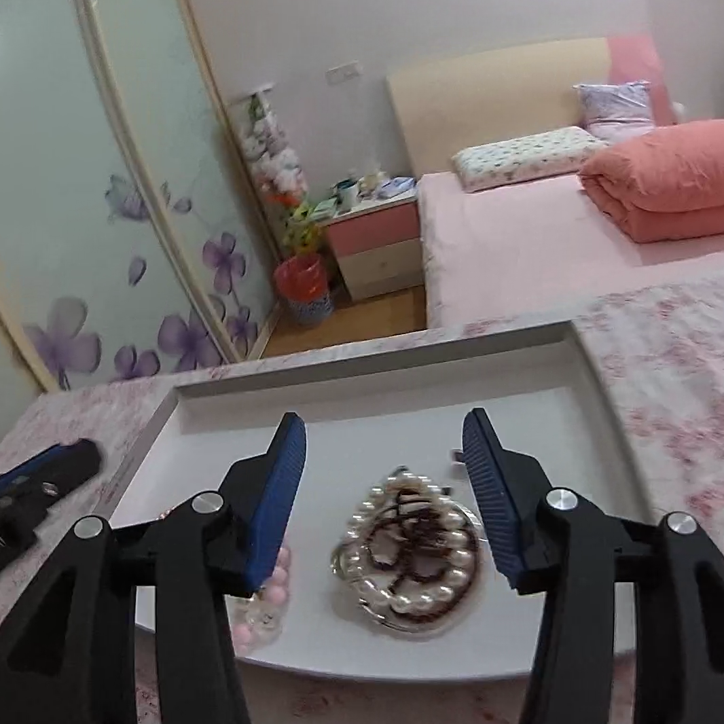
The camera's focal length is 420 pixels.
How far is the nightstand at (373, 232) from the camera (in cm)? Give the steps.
True size ≈ 46.6 cm
Endpoints: (365, 200), (389, 291)
Size in the image = √((389 − 365)² + (291 − 200)²) = 94 px
Depth = focal length × true size ÷ size in the image = 420 × 46.6 ÷ 94 = 208.2 cm
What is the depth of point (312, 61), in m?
1.850
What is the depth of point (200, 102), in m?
1.773
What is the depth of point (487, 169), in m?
1.610
